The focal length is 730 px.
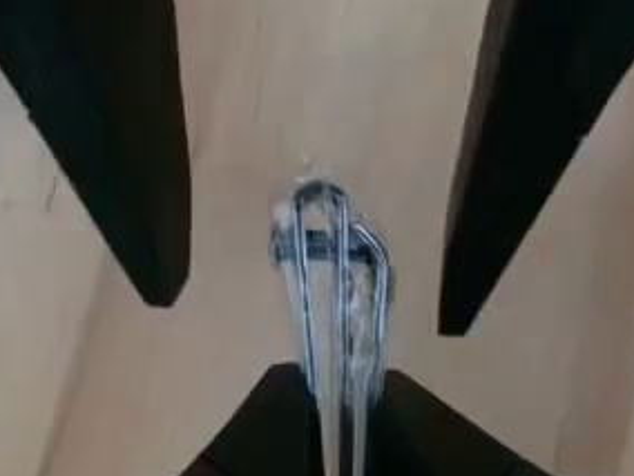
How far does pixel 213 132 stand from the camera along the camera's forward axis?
199 mm

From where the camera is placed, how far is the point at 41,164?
0.206 meters

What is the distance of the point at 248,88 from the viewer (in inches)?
7.86

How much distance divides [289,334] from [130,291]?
0.046 m

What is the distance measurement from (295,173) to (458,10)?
0.197 ft

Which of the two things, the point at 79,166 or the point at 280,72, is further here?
the point at 280,72

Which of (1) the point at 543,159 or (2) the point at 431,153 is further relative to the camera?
(2) the point at 431,153

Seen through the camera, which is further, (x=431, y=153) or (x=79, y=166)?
(x=431, y=153)

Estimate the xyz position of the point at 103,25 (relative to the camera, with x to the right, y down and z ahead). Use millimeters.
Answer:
(-26, -26, 88)

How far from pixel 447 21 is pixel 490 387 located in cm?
9.5

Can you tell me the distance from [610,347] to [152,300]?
113 millimetres

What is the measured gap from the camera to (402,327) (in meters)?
0.180

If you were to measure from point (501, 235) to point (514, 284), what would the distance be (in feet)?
0.294

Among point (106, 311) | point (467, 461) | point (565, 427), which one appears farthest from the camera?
point (106, 311)

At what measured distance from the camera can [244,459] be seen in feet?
0.243

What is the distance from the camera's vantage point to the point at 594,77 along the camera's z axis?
7.8 centimetres

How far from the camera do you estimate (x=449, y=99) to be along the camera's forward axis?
0.622 ft

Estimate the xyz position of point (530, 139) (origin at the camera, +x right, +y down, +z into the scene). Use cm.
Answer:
(2.4, -1.1, 8.3)

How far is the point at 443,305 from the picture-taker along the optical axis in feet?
0.330

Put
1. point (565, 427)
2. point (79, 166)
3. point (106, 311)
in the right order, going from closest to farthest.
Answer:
point (79, 166)
point (565, 427)
point (106, 311)

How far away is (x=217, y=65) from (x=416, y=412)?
140 millimetres

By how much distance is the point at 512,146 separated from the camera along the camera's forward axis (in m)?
0.084

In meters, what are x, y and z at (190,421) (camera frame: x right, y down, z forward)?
(-0.033, 0.047, 0.183)
